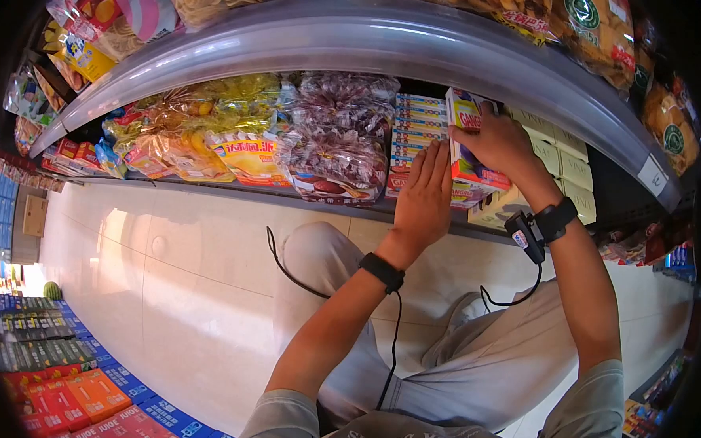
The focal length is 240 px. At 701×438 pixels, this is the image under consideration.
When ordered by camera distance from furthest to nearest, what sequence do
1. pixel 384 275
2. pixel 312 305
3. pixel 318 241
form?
pixel 318 241, pixel 312 305, pixel 384 275

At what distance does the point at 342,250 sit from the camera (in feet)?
1.417

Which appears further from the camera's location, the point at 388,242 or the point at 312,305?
the point at 312,305

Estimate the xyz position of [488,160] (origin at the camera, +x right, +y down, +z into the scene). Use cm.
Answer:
(17.1, -7.4, 26.4)

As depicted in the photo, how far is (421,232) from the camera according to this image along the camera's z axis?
31.8 cm

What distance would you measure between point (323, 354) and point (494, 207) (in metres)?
0.354

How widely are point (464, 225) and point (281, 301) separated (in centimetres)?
40.2

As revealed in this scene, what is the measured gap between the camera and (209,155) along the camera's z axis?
1.449 ft

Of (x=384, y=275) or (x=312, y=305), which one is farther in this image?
(x=312, y=305)

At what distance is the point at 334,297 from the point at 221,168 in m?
0.406

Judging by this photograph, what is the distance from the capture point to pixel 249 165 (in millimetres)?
430

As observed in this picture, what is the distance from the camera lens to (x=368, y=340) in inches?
14.72

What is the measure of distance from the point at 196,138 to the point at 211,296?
1.793 feet

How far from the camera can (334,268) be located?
1.317 feet

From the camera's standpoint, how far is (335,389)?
0.305 metres

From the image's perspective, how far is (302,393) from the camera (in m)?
0.217

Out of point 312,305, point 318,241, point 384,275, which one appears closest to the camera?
point 384,275

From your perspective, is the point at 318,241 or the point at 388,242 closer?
the point at 388,242

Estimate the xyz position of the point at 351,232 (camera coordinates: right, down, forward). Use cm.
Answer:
(0.3, 4.0, 70.4)

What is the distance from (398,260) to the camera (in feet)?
1.002

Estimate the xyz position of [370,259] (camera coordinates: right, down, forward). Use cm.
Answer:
(2.7, 5.3, 31.9)

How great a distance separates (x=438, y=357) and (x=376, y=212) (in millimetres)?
394

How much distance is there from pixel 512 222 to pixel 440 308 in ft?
1.497
